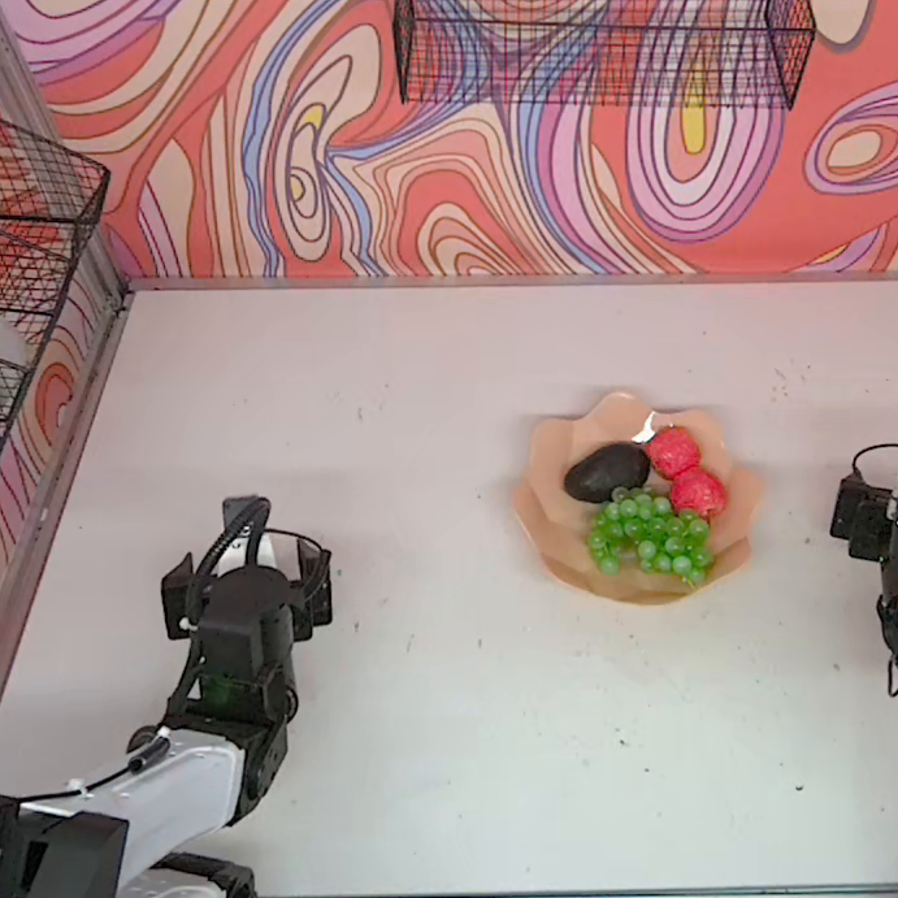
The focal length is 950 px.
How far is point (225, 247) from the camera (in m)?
1.230
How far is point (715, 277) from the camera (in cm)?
129.4
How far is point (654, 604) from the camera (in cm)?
92.2
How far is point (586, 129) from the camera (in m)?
1.125
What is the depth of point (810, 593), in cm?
93.0
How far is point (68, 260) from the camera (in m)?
0.807
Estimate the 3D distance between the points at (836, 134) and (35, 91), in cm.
90.9
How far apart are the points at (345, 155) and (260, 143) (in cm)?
9.8
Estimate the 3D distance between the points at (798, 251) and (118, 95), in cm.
84.9
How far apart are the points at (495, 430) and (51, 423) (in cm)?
53.0
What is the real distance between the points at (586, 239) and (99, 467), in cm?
65.0
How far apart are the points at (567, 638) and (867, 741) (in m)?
0.288
